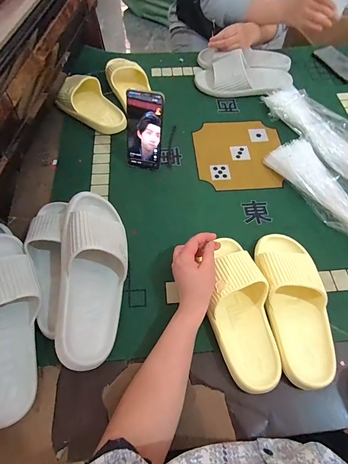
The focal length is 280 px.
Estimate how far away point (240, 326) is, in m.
0.43
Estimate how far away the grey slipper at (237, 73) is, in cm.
76.3
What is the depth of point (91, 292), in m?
0.43
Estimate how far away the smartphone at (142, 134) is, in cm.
58.8
